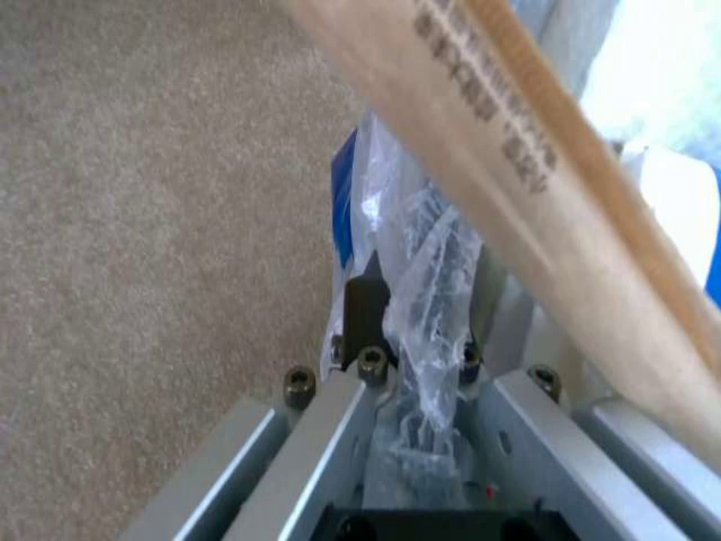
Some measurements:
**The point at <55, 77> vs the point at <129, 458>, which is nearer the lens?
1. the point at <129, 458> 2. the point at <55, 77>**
1

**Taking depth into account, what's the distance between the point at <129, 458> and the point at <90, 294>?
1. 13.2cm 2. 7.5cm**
1

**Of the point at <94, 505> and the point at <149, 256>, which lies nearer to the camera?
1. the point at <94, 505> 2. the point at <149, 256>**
1

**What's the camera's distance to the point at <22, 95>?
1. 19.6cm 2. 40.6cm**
2

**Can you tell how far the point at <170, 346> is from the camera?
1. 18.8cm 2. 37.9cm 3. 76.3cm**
2

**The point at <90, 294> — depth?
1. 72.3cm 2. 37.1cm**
2

